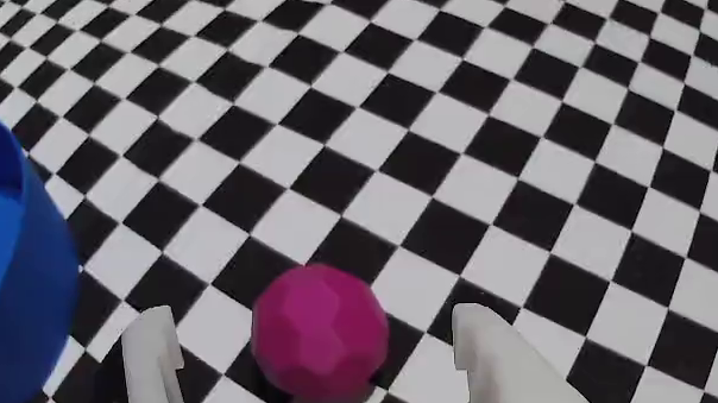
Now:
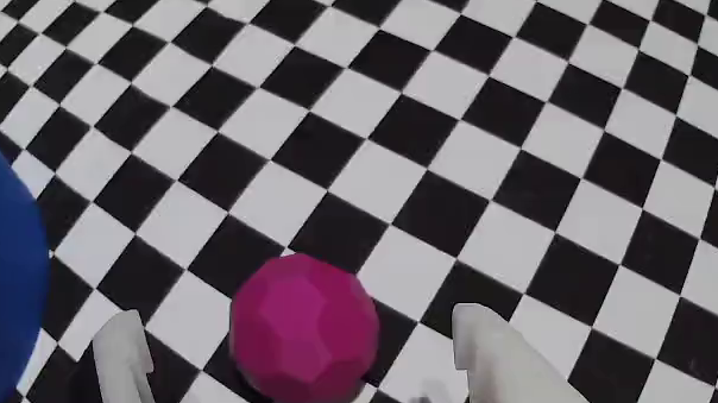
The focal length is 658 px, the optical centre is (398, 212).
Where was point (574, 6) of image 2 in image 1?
[568, 51]
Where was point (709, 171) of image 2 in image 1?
[694, 197]
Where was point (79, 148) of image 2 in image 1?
[108, 174]
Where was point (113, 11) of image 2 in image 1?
[139, 52]
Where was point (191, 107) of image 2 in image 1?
[215, 140]
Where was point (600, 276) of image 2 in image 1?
[593, 291]
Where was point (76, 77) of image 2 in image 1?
[105, 111]
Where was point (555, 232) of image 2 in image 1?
[550, 252]
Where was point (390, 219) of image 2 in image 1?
[399, 241]
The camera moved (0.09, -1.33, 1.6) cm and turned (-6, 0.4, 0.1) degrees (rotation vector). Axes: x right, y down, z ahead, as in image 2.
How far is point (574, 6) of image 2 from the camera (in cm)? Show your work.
Same point in image 1: (568, 51)
Lens distortion: too large to triangulate
Depth by eye ≈ 21.6 cm
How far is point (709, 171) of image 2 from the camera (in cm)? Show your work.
Same point in image 1: (694, 197)
Lens distortion: too large to triangulate
Depth by eye ≈ 18.4 cm
